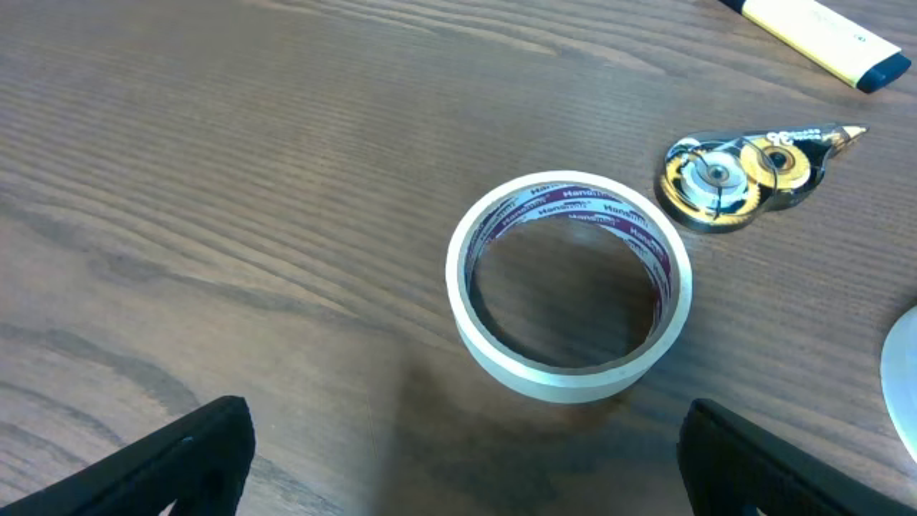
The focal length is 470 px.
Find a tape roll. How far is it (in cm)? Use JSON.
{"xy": [581, 195], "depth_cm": 19.6}
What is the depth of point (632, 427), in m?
0.167
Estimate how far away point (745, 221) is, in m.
0.199
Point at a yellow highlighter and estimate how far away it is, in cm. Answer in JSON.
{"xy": [851, 52], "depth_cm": 23.0}
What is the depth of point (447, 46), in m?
0.276
